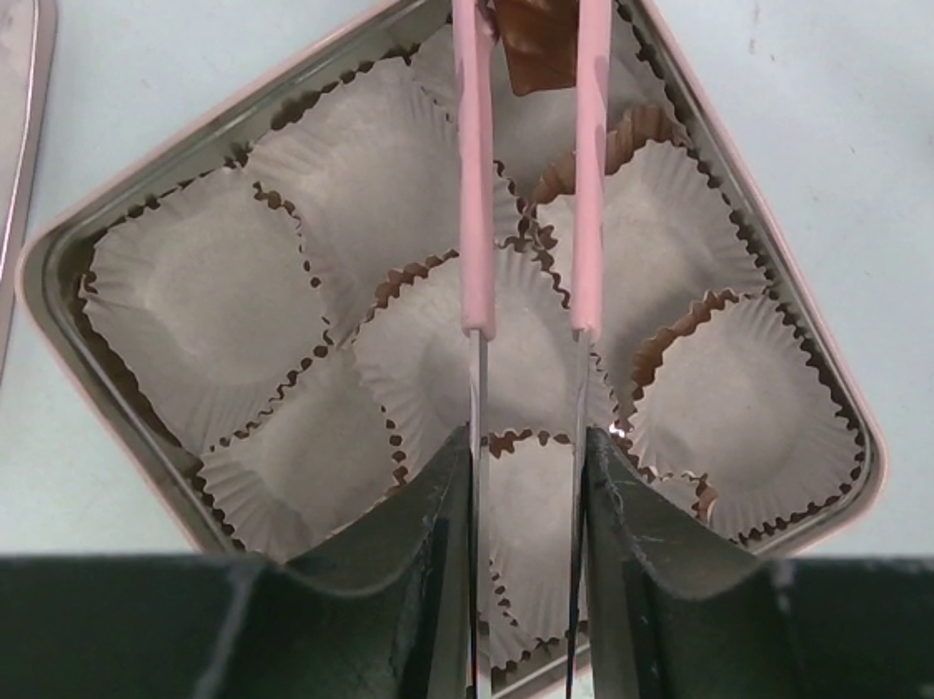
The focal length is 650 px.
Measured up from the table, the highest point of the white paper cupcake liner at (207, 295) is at 1.3 in.
